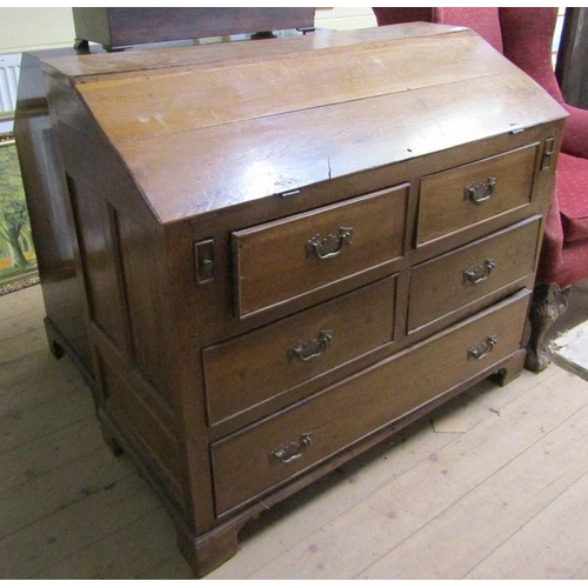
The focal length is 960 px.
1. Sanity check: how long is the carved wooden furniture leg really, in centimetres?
25 cm.
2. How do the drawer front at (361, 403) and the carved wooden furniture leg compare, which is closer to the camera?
Pretty sure it's the drawer front.
